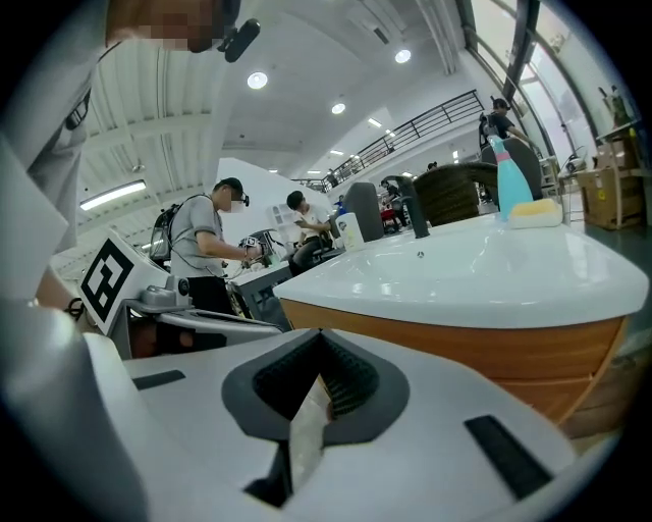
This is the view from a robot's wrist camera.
Estimate how far the surface at (330, 293) lies from the surface at (409, 251) in the physical scene.
Answer:
25.8 centimeters
How much more remote from the camera is the surface at (317, 309) than the surface at (424, 306)?
Answer:
14.7 centimeters
Find out if the surface at (319, 252) is farther than 300 centimeters from the camera
Answer:
no
